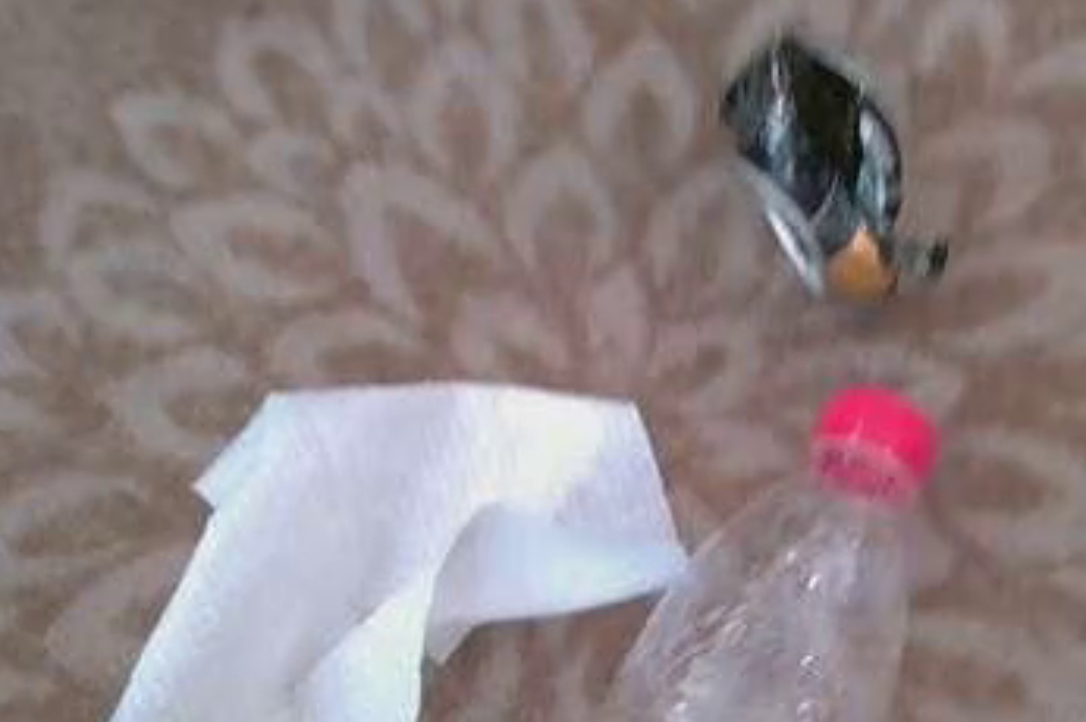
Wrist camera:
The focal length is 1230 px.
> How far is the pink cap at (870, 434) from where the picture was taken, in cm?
31.4
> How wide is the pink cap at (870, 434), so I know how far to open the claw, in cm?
3.1
